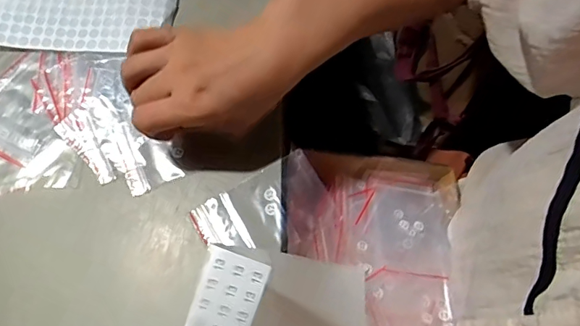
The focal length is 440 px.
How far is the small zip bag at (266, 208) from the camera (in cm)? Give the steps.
Endpoints: (190, 212), (318, 212)
Actual size ≈ 10.6 cm
Apparent size = 318 - 190 = 128 px
Distance from the camera = focal length × actual size / apparent size = 440 × 10.6 / 128 = 36.4 cm
